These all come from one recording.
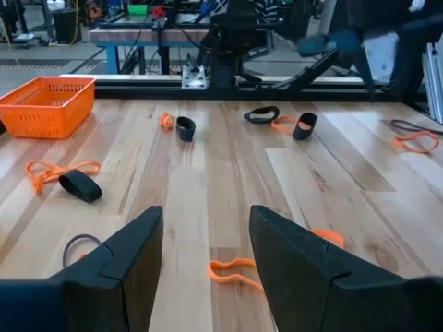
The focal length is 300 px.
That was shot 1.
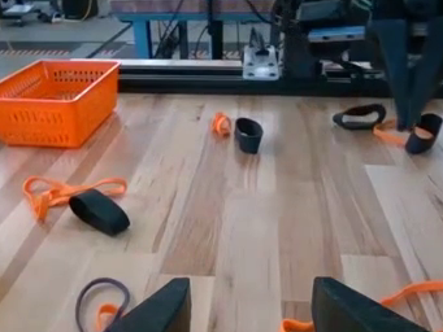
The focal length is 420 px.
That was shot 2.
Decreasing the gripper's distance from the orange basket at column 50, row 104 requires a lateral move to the left.
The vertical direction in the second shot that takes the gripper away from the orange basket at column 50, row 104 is down.
